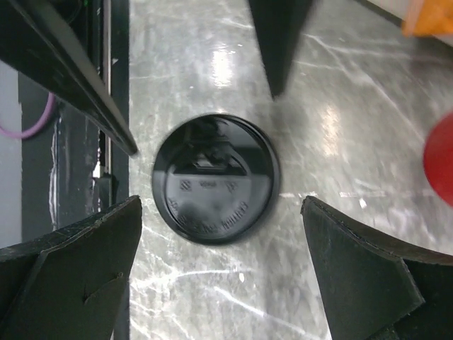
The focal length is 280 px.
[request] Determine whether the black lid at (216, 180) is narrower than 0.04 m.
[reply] no
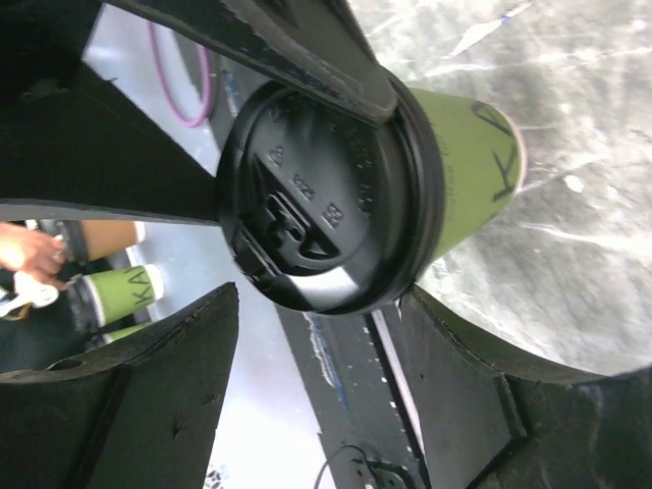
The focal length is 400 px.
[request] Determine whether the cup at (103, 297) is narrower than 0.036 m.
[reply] no
